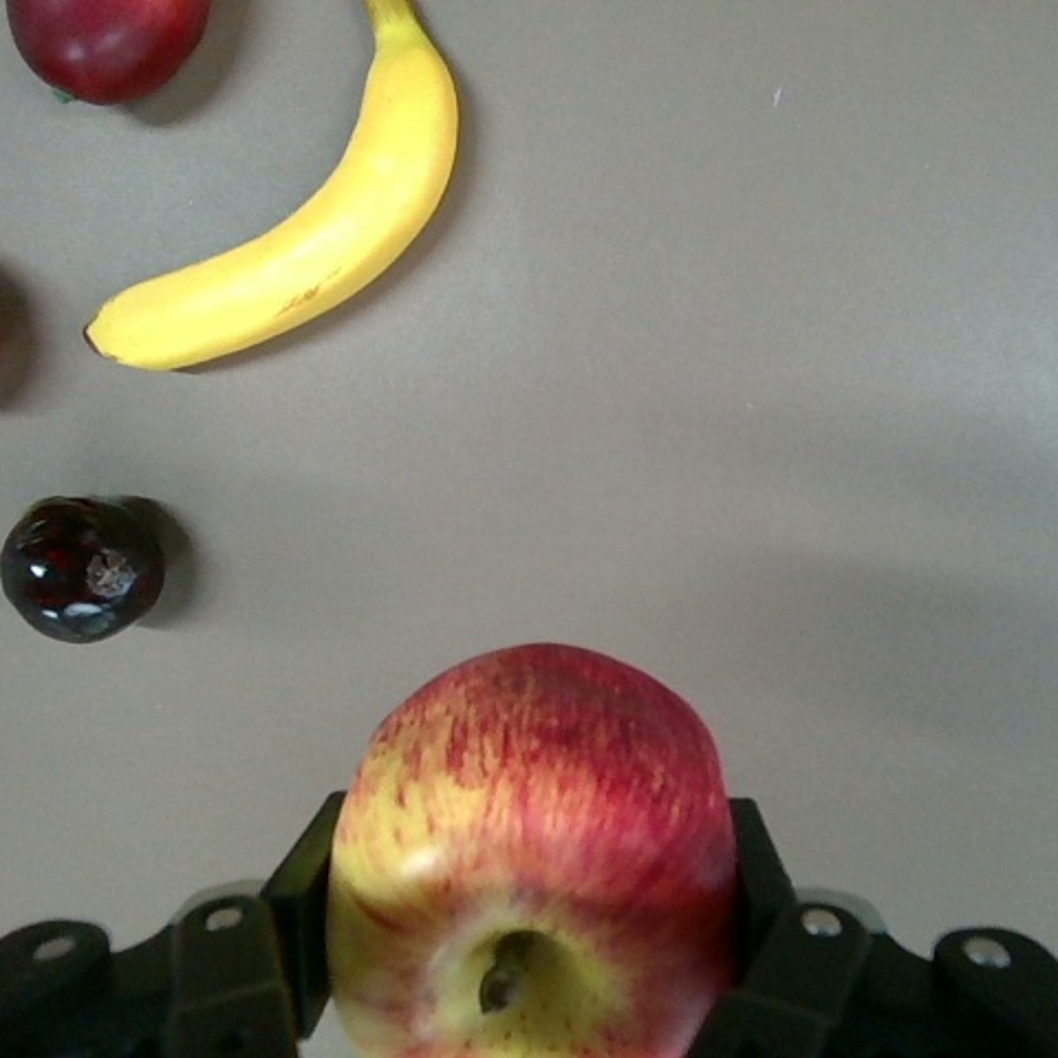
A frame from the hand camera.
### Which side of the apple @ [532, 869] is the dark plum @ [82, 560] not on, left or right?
Right

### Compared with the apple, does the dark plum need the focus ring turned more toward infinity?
Yes

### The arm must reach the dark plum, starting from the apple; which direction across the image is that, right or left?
Left

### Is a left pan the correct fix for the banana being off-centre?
Yes

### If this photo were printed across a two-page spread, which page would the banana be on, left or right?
Left

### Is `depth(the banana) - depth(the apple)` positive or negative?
Positive

